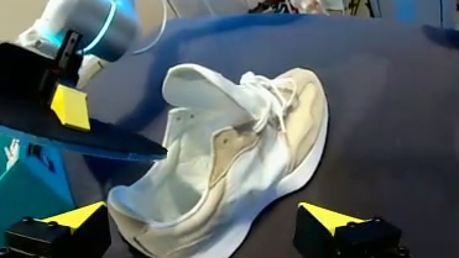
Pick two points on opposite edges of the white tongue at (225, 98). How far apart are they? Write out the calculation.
Physical size ≈ 8.9 cm
Opposite edges: (164, 79), (260, 110)
Size in the image = √((260 − 164)² + (110 − 79)²) = 101 px
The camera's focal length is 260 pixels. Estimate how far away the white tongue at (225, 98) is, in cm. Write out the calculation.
Distance from the camera = focal length × physical size / size in the image = 260 × 8.9 / 101 = 22.9 cm
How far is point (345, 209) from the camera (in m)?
0.215
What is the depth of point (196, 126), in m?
0.263
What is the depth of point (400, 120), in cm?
25.0
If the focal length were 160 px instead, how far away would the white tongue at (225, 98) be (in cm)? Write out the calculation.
Distance from the camera = focal length × physical size / size in the image = 160 × 8.9 / 101 = 14.1 cm
